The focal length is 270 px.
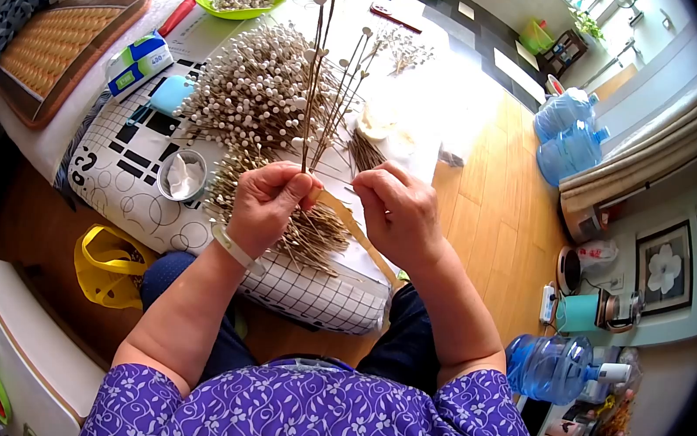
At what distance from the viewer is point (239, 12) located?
1.493ft

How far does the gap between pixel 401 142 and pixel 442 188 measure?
1.832 feet

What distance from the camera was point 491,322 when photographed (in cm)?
29.1

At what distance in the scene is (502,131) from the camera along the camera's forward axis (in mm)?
1191

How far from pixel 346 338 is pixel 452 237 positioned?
52.5 centimetres

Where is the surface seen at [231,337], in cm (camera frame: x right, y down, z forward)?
(-16.9, 18.0, 34.1)

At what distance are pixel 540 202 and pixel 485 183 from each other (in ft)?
1.498

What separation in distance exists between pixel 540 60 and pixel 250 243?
3098mm

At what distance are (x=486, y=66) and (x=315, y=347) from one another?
5.959ft

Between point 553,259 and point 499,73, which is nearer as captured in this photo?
point 553,259

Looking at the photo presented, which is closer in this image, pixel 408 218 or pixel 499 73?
pixel 408 218

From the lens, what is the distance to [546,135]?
121.4cm

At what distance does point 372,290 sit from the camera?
41.8 cm

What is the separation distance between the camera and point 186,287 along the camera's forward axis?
0.239 m

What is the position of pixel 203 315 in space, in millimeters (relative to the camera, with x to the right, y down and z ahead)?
(-156, 109, 250)

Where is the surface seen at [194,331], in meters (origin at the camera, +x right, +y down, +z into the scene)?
(-0.166, 0.128, 0.240)

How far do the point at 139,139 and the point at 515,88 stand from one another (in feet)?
6.609

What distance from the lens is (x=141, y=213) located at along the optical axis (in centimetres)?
34.0

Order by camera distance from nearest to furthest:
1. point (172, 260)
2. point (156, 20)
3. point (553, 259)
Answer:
point (172, 260) < point (156, 20) < point (553, 259)

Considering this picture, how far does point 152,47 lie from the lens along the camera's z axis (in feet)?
1.078

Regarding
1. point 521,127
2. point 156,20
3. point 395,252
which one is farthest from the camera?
point 521,127

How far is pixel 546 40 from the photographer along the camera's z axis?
1552 mm
